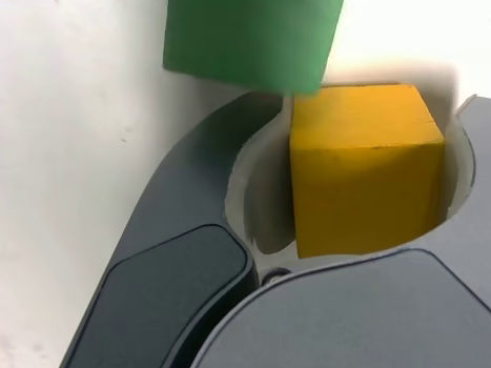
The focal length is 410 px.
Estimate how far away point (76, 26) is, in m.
0.133
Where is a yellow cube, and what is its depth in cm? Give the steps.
Location: (365, 142)
Edges: (291, 173), (441, 165)
Span in the image = √((441 − 291)² + (173 − 165)²) = 150 px
Actual span ≈ 3.8 cm
Distance = focal length × actual span ÷ span in the image = 410 × 3.8 ÷ 150 = 10.4 cm
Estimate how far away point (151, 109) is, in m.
0.149
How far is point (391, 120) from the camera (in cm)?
11.3
